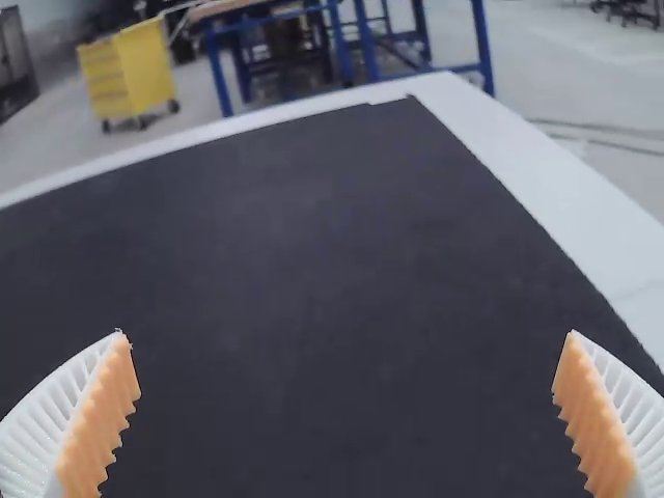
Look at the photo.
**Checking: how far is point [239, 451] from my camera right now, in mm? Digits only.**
345

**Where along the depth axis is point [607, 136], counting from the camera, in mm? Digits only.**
2655

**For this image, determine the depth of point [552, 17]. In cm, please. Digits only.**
568.4

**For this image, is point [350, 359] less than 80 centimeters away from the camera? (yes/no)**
Yes

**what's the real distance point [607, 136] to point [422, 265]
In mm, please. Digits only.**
2629

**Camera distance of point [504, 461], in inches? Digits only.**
11.7

